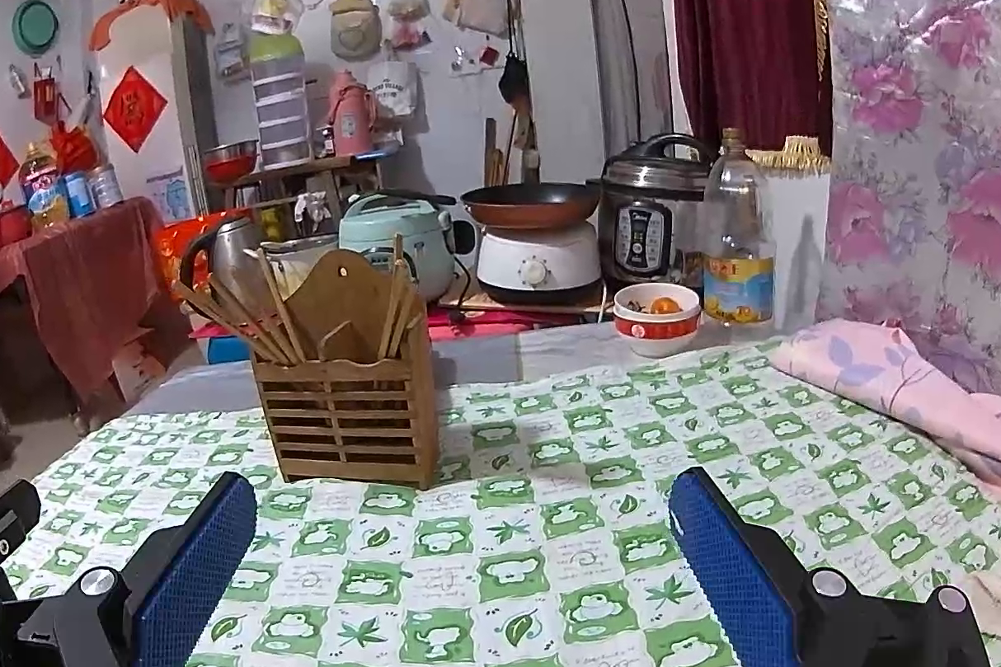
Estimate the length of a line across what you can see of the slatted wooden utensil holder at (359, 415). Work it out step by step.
True span ≈ 20.1 cm
Opposite edges: (331, 252), (354, 480)
Span in pixels = sqrt((354 - 331)^2 + (480 - 252)^2) = 229 px
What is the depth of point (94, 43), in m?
1.77
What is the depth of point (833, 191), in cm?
49.5
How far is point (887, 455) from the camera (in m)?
0.32
